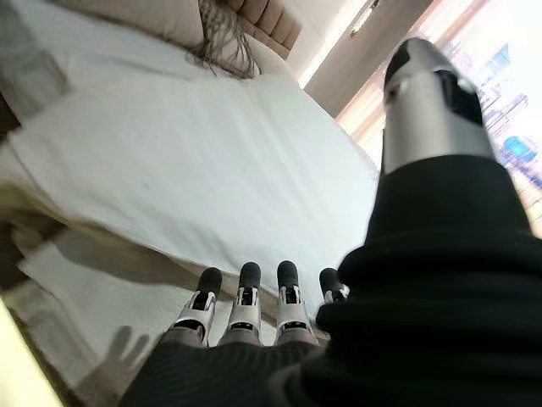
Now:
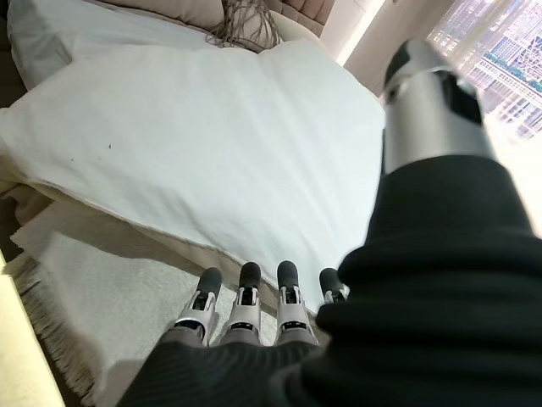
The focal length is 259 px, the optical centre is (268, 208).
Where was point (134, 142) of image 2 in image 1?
[161, 178]
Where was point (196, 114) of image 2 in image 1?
[208, 149]
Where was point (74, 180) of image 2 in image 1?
[114, 216]
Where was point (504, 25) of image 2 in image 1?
hidden
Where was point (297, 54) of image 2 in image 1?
[278, 88]
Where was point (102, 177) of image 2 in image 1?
[139, 214]
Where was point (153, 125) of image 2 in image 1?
[175, 162]
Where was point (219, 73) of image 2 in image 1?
[218, 106]
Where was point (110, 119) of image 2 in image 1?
[136, 155]
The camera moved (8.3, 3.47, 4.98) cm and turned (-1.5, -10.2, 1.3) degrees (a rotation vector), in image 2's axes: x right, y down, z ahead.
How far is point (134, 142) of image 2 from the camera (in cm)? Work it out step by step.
In image 1: (161, 178)
Lens distortion: small
Without the rotation = (161, 178) rotated by (1.5, 10.2, -1.3) degrees = (211, 175)
Shift in x = 211 - 134 = 77 px
Pixels from centre = 211 - 268 = -57 px
Depth = (focal length × move right - pixels from centre × move ahead) / shift = (259 × 8.3 - (-57) × 4.98) / 77 = (2149.7 - (-283.86)) / 77 = 2433.56 / 77 = 31.6 cm
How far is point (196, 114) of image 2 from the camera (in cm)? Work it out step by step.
In image 1: (208, 149)
Lens distortion: small
Without the rotation = (208, 149) rotated by (1.5, 10.2, -1.3) degrees = (254, 144)
Shift in x = 254 - 196 = 58 px
Pixels from centre = 254 - 268 = -14 px
Depth = (focal length × move right - pixels from centre × move ahead) / shift = (259 × 8.3 - (-14) × 4.98) / 58 = (2149.7 - (-69.72)) / 58 = 2219.42 / 58 = 38.3 cm
